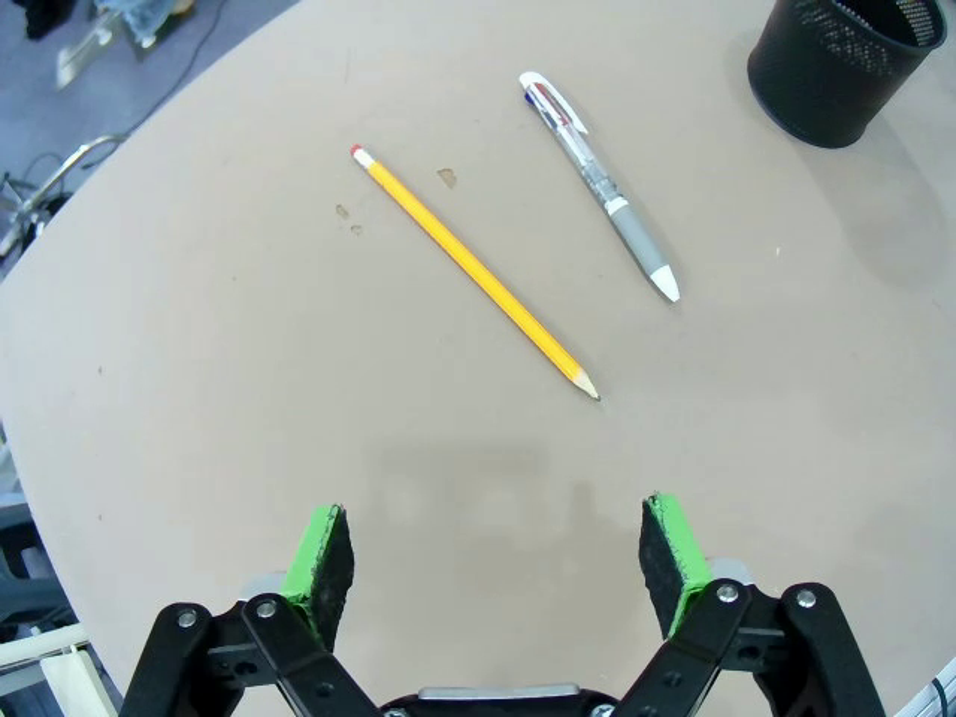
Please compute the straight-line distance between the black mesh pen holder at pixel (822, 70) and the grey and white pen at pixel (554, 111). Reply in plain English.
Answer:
About 0.138 m apart.
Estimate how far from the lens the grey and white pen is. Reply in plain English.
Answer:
0.256 m.
